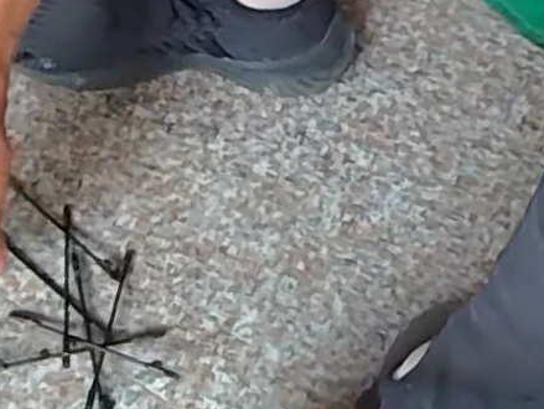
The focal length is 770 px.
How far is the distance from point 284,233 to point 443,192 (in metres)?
0.115

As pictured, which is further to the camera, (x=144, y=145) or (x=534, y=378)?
(x=144, y=145)

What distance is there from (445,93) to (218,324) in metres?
0.245

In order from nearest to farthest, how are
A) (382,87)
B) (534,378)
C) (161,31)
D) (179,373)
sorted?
1. (534,378)
2. (179,373)
3. (161,31)
4. (382,87)

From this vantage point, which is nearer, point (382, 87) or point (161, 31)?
point (161, 31)

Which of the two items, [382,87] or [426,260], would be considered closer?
[426,260]

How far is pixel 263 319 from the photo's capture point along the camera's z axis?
1.599 ft

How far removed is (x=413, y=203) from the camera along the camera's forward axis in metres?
0.542

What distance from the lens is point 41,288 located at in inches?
18.95

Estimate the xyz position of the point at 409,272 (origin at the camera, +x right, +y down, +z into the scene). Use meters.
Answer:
(0.089, 0.045, 0.516)

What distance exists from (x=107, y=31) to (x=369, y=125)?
19.2 cm

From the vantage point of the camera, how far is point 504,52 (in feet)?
2.006

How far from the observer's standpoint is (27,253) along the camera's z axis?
19.30 inches

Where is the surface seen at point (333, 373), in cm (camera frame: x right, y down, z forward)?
(3.8, 10.5, 47.5)

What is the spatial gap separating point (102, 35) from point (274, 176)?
148mm

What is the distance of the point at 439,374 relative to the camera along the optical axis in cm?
31.5

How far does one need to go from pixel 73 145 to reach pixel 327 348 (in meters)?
0.224

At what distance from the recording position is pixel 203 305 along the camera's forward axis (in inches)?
19.25

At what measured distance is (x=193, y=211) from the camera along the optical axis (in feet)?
1.711

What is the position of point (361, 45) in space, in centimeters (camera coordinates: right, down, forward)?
(6.4, -11.5, 59.9)

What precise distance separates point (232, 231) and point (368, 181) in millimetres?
101

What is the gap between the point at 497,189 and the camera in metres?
0.554

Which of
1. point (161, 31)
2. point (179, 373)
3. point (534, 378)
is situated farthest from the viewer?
point (161, 31)
